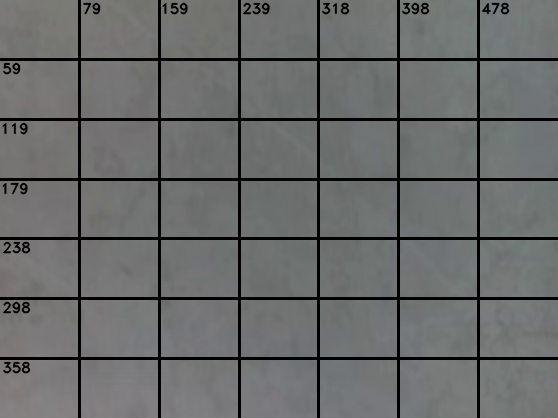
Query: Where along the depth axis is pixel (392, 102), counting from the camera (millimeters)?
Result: 549 millimeters
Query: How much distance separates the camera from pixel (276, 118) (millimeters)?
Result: 543 millimeters
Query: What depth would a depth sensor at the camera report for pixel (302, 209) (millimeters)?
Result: 547 millimeters
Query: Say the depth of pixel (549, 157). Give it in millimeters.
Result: 560 millimeters
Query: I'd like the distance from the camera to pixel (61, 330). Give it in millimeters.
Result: 537 millimeters
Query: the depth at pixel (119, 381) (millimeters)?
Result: 542 millimeters
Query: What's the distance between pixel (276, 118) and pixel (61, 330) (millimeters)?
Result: 228 millimeters
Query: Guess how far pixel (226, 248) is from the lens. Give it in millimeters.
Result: 544 millimeters
